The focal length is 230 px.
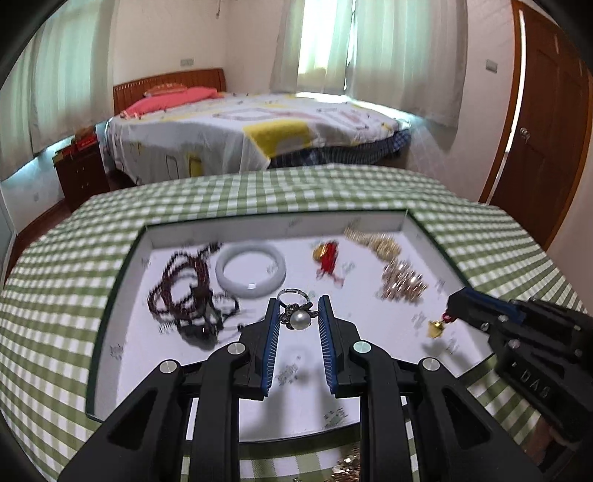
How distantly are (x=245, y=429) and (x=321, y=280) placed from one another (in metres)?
0.15

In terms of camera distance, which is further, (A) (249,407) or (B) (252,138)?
(B) (252,138)

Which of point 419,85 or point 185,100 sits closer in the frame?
point 419,85

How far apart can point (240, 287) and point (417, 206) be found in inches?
12.63

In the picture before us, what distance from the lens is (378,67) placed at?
116.7 cm

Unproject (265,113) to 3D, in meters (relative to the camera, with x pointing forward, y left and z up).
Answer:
(0.657, 0.112, 0.447)

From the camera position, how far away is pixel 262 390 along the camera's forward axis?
2.40 inches

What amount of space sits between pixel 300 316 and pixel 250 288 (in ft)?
0.30

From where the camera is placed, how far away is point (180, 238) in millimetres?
234

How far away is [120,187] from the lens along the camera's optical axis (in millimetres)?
1430

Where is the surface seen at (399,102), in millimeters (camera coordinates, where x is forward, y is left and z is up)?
(1226, -693, 1007)

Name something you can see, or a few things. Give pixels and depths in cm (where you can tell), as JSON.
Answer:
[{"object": "silver pearl ring", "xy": [299, 319]}, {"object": "red ornament", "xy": [328, 256], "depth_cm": 23.2}, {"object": "white jade bangle", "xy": [251, 265]}, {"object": "dark bead necklace", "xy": [185, 289]}, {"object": "white jewelry tray", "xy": [259, 327], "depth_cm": 9.0}, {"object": "wooden door", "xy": [549, 122]}]

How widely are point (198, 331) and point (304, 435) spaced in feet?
0.36

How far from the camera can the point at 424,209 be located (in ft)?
1.15

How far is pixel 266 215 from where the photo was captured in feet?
0.81

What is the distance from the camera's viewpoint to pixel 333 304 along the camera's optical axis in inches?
7.82

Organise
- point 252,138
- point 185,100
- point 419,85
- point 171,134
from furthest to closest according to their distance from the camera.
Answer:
point 185,100, point 419,85, point 171,134, point 252,138

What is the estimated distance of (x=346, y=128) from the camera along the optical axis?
78.4 cm
